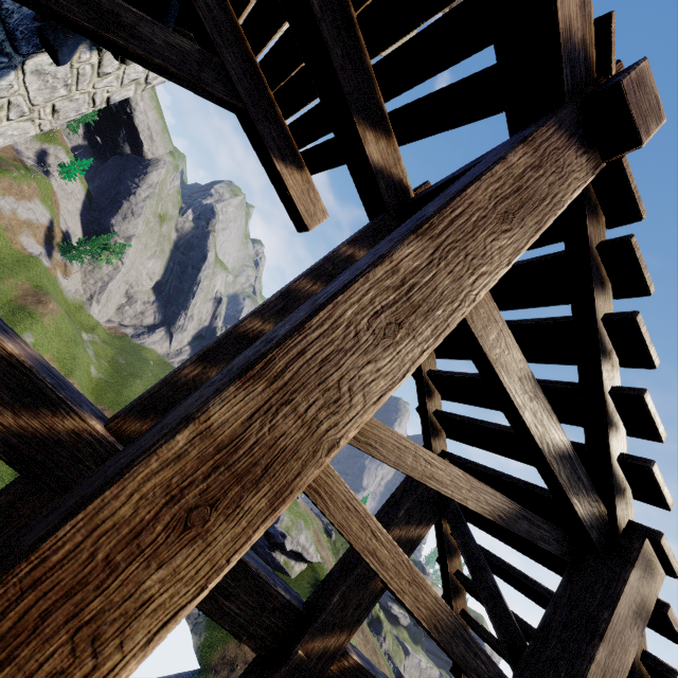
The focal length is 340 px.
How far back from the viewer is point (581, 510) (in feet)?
5.71

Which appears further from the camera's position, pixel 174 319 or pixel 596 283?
pixel 174 319

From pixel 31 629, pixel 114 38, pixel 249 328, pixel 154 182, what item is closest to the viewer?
pixel 31 629

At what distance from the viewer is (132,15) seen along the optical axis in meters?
2.64

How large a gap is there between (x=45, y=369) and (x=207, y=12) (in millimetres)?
3191

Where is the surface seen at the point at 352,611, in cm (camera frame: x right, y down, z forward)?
(10, 207, 257)

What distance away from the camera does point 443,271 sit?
1.16 metres

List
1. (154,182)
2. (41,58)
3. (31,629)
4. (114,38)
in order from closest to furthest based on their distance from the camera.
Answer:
(31,629) → (114,38) → (41,58) → (154,182)

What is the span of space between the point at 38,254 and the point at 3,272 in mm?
8204

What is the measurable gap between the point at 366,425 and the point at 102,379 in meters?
67.7

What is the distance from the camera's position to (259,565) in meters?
2.44

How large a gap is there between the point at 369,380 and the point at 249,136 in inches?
136

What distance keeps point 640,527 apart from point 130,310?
87345 millimetres

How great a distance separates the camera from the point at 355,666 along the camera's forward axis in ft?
9.18

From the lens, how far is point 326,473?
3.98 feet

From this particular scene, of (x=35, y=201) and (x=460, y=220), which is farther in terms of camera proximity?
(x=35, y=201)

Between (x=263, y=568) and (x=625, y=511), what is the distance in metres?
2.33

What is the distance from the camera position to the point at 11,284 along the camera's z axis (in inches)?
1772

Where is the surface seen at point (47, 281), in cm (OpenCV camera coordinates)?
(-4423, -875, 5138)

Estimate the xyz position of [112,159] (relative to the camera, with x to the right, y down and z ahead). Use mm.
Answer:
(-50831, -40356, 76188)

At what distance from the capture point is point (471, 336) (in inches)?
56.0

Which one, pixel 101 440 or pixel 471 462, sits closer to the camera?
pixel 101 440

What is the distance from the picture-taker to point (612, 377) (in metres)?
1.82
